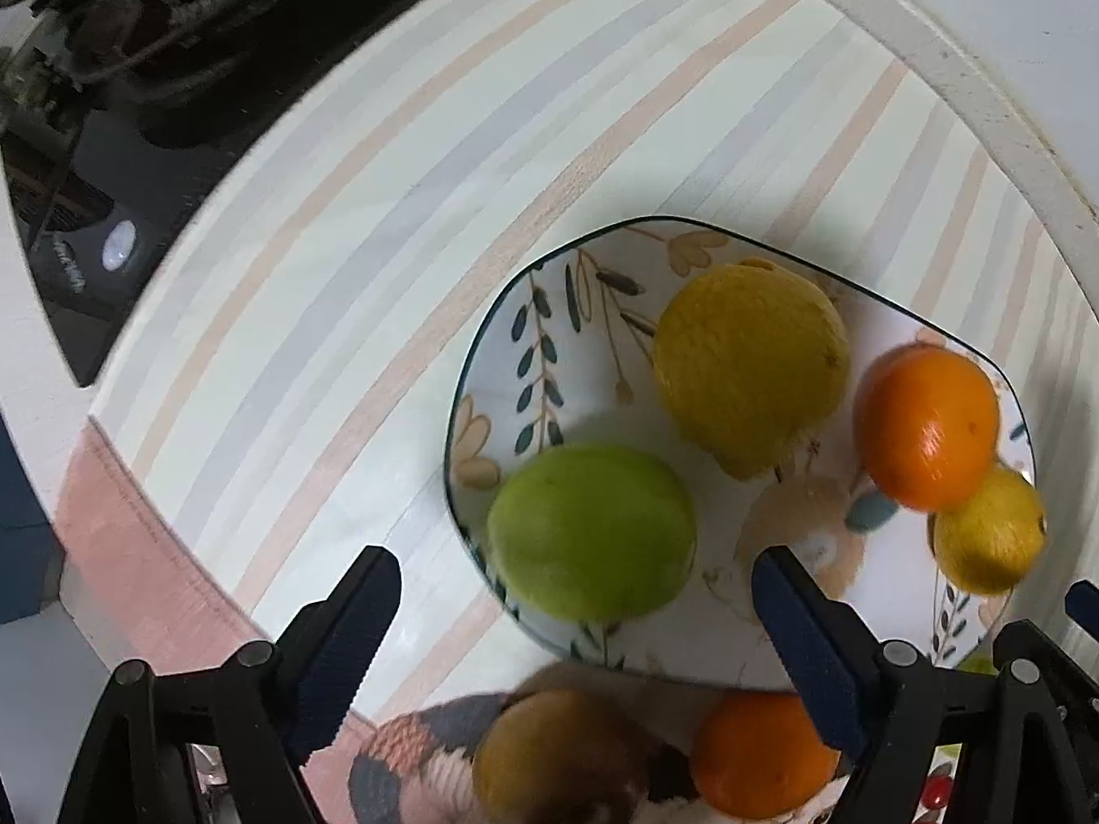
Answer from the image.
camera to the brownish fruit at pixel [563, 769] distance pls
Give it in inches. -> 5.0 inches
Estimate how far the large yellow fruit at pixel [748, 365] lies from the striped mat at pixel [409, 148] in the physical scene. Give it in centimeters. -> 16.7 centimeters
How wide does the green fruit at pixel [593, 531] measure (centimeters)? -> 5.8 centimeters
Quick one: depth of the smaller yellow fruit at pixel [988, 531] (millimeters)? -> 140 millimeters
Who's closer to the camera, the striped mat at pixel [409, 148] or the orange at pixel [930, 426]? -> The orange
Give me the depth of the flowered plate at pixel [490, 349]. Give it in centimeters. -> 15.6 centimeters
